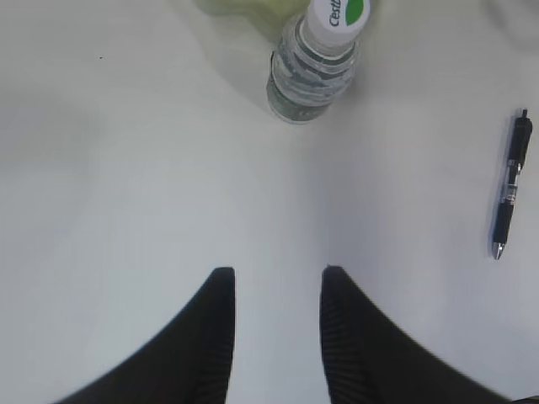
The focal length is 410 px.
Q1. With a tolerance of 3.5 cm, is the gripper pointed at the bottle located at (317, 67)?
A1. nope

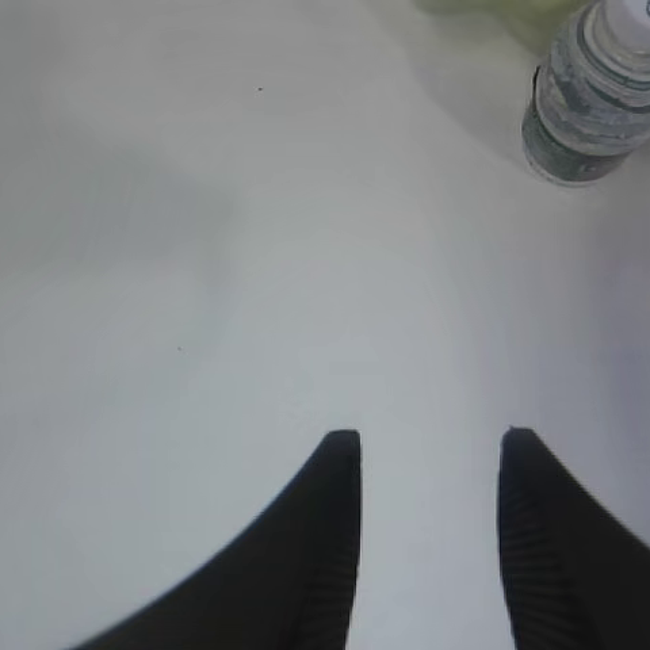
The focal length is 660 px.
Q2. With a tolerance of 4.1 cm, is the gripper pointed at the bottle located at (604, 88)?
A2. nope

